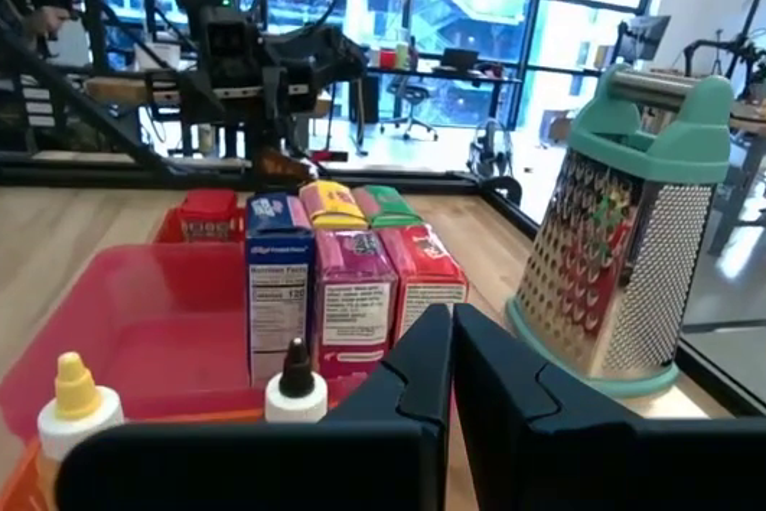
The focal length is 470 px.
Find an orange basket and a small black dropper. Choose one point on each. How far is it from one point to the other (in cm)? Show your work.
Orange basket: at (22, 481), depth ≈ 18.4 cm
Small black dropper: at (297, 383), depth ≈ 20.0 cm
Gap across the image ≈ 11.1 cm
Depth gap = 20.0 - 18.4 = 1.6 cm
Distance = √(gap across the image² + depth gap²) = √(11.1² + 1.6²) = 11.2 cm
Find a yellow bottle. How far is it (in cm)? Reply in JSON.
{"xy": [82, 410], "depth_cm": 17.3}
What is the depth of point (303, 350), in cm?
20.3
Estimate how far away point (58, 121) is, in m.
1.538
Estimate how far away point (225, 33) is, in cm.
50.7
